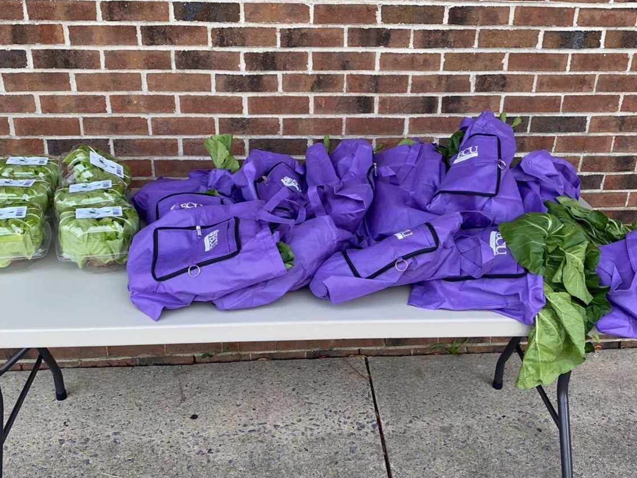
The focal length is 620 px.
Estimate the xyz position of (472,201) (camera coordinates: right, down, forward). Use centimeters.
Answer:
(47, -11, 189)

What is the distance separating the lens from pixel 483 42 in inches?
95.7

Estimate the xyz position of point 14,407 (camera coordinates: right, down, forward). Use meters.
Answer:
(-1.00, 0.55, 2.04)

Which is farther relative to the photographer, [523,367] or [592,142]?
[592,142]

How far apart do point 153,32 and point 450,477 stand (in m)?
1.97

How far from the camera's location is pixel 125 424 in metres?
2.48

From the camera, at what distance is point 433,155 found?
209 cm

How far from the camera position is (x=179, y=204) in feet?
6.45

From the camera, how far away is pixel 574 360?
175 centimetres

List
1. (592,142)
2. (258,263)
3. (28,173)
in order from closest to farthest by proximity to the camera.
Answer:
(258,263), (28,173), (592,142)

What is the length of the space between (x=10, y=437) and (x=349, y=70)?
1.95 metres

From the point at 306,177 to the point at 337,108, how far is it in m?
0.51

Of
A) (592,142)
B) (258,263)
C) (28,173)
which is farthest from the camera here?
(592,142)

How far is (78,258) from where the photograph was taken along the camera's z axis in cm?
180

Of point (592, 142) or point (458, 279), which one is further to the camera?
point (592, 142)

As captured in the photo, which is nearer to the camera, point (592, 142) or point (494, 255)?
point (494, 255)

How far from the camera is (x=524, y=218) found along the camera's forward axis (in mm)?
1787

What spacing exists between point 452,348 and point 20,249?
197cm

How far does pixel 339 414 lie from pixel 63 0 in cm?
189

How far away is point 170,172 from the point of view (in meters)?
2.53

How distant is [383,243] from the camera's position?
1715mm

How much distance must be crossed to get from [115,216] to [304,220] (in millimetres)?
560

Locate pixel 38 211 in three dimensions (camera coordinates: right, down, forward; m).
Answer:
(-0.85, -0.08, 1.87)
